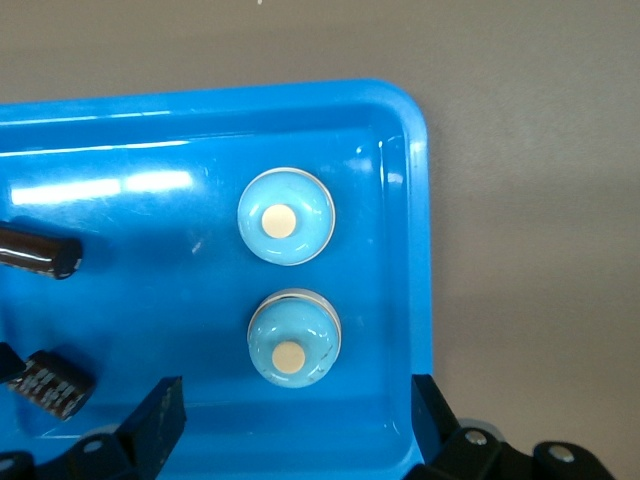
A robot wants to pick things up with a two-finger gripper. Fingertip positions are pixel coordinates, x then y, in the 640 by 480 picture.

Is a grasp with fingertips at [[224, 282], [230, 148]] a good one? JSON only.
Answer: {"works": false, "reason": "slips"}

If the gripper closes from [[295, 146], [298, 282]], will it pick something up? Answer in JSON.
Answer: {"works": true}

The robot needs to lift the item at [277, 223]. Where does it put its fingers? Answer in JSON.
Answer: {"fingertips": [[257, 156], [317, 272]]}

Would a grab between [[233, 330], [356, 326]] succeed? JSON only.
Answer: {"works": true}

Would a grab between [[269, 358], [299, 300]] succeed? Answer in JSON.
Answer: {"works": false, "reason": "too_narrow"}

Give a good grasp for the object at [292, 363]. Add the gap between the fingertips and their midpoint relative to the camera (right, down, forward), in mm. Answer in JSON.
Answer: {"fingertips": [[235, 315], [354, 350]], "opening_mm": 84, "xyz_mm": [-19, 62, 264]}

